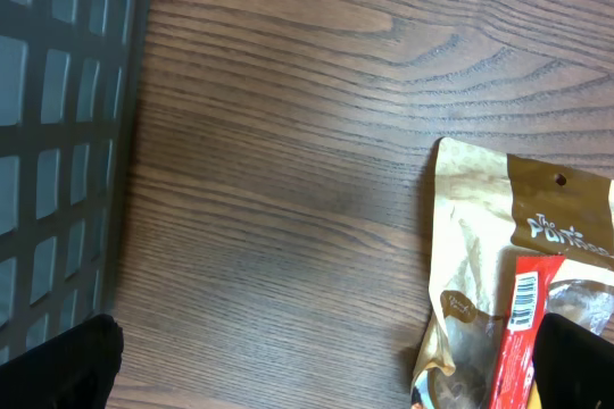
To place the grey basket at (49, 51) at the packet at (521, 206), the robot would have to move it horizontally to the right in the image.
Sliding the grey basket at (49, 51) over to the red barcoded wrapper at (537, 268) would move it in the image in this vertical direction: down.
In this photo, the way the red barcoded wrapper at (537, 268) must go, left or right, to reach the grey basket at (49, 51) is left.
